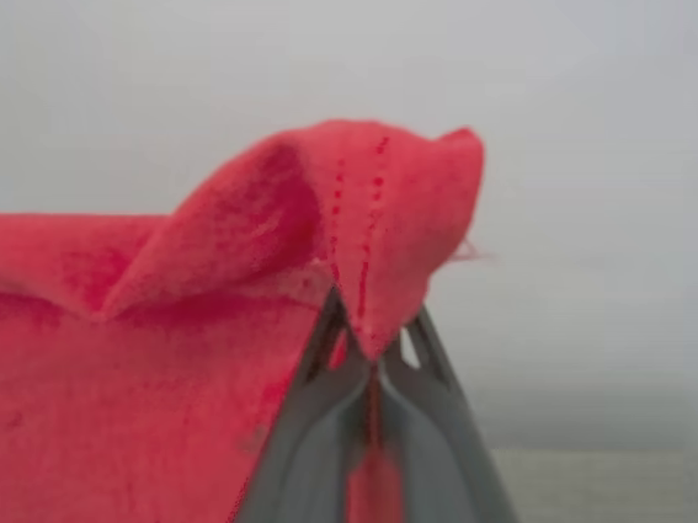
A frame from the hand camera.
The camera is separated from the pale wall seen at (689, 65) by 0.387 m.
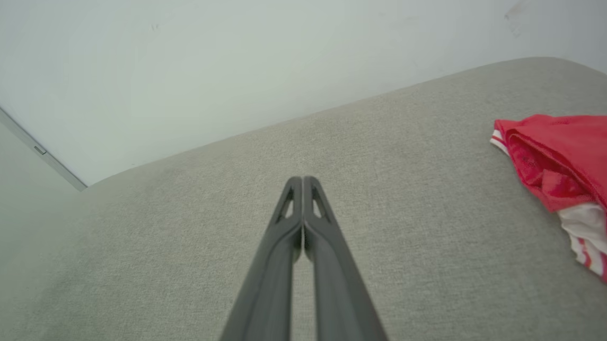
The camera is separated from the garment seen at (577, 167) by 0.181 m.
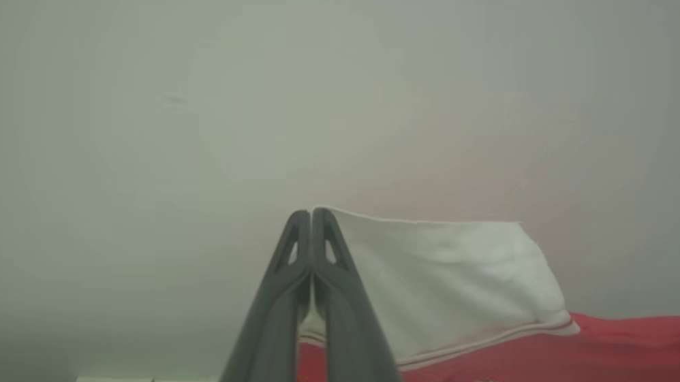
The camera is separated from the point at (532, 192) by 0.328 m.
